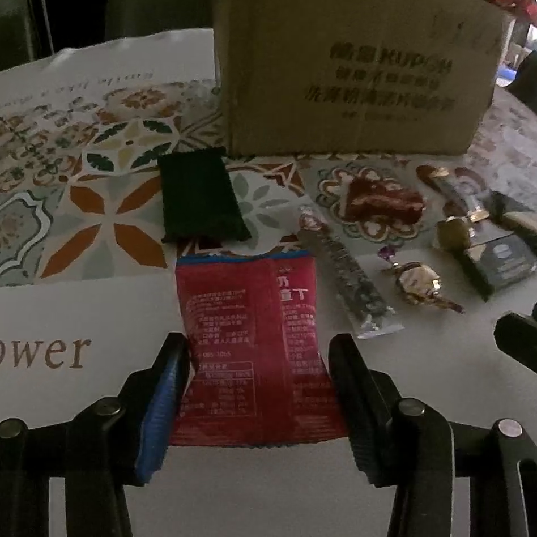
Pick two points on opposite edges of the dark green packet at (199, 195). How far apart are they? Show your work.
True size ≈ 4.6 cm
Opposite edges: (163, 199), (234, 193)
Apparent size = sqrt((234 - 163)^2 + (199 - 193)^2) = 71 px
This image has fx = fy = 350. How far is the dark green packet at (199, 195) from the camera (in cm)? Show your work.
Distance from the camera = focal length * true size / apparent size = 350 * 4.6 / 71 = 22.7 cm
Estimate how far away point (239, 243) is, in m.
0.203
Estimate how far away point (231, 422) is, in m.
0.089
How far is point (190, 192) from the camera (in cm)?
22.2
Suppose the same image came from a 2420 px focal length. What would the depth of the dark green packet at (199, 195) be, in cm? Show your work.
Distance from the camera = focal length * true size / apparent size = 2420 * 4.6 / 71 = 156.8 cm
